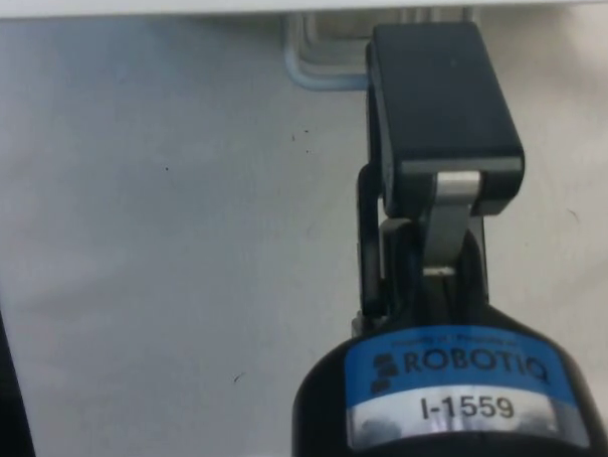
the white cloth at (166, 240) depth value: 568 millimetres
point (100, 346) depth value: 611 millimetres
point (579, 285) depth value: 552 millimetres
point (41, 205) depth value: 565 millimetres
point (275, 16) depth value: 496 millimetres
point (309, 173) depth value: 537 millimetres
